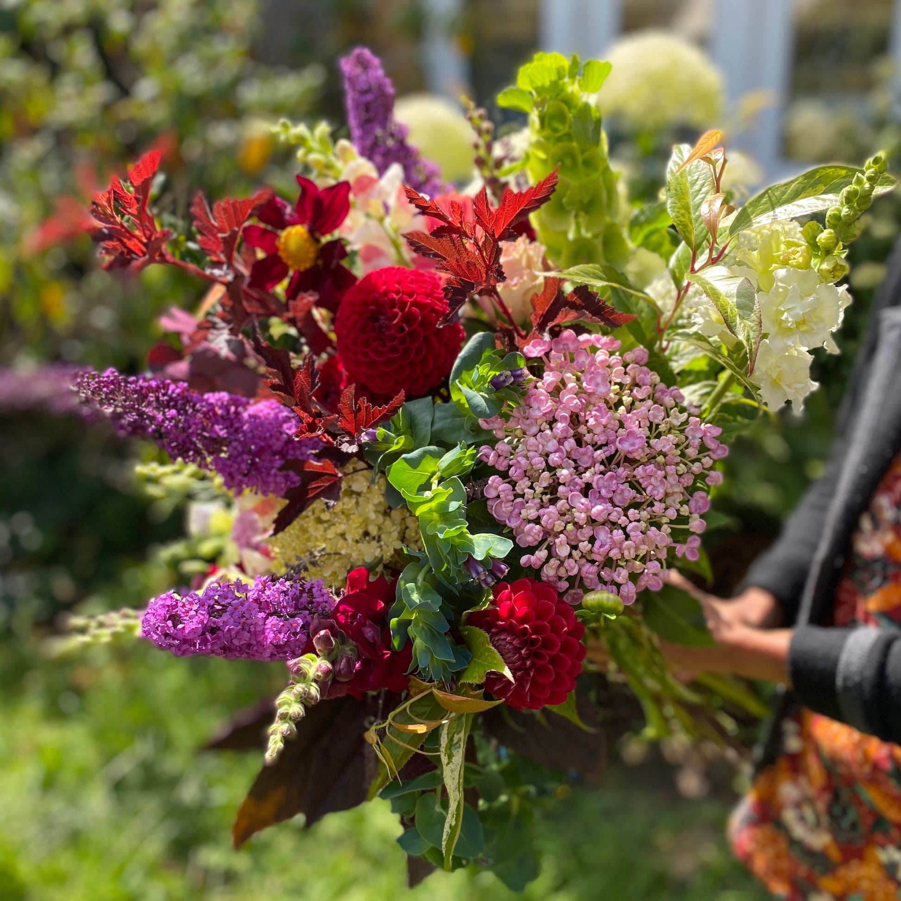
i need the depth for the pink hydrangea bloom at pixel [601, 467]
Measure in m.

Approximately 0.652 metres.

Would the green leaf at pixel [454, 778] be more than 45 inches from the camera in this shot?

no

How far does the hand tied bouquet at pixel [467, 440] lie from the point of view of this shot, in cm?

67.1 centimetres or so.

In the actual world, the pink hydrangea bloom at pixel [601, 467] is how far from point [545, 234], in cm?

Close to 19.0 centimetres.

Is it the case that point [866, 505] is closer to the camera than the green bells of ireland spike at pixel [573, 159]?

no

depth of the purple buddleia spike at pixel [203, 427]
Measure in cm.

Roughly 68.4 centimetres.

